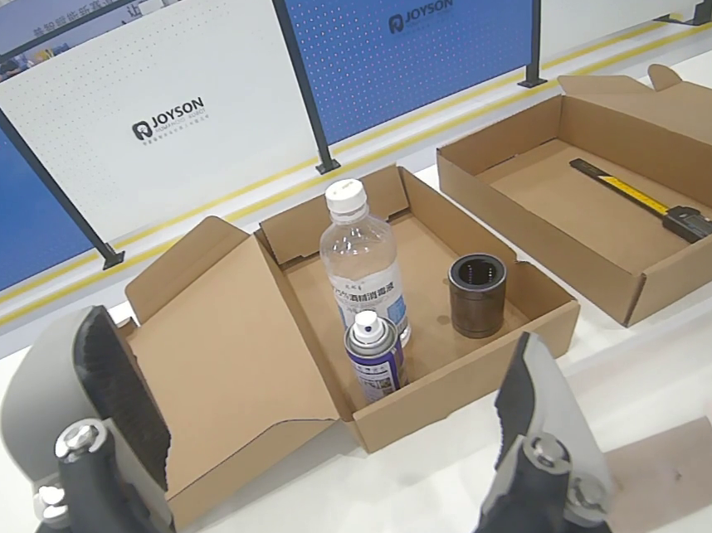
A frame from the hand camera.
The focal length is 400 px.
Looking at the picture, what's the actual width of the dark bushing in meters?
0.048 m

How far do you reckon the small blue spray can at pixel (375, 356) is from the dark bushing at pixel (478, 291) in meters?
0.119 m

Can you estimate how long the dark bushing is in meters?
0.082 m

